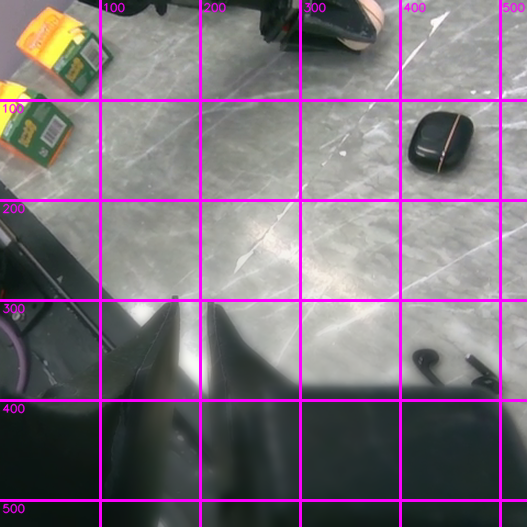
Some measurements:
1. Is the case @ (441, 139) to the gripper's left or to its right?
right
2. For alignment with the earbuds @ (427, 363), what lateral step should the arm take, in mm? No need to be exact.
169mm right
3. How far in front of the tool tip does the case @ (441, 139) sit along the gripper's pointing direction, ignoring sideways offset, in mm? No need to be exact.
223mm
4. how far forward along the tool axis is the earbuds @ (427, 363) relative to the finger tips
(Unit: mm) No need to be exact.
65mm
